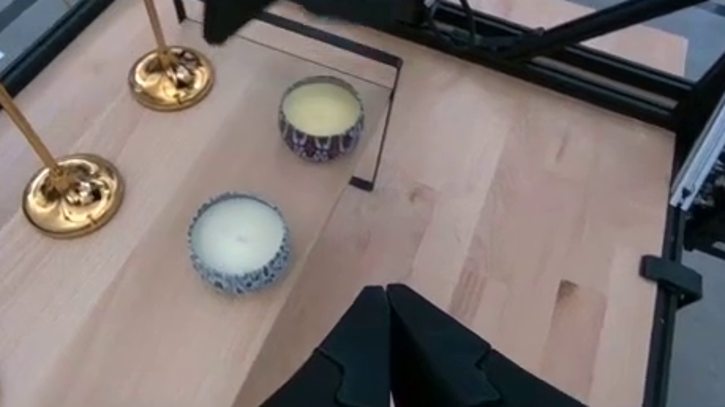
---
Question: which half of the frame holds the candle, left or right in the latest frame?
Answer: left

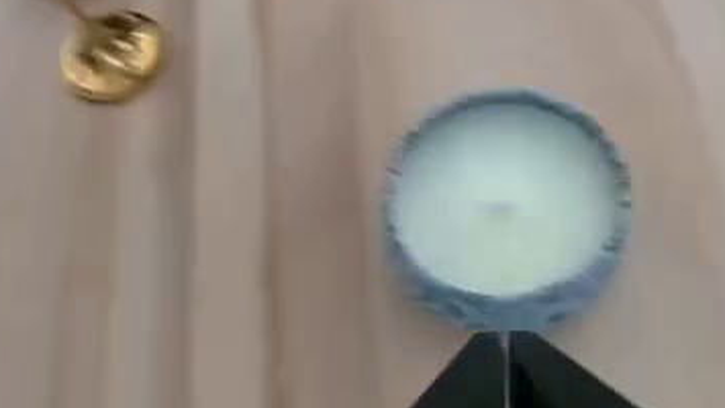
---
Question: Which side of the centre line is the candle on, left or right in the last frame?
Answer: right

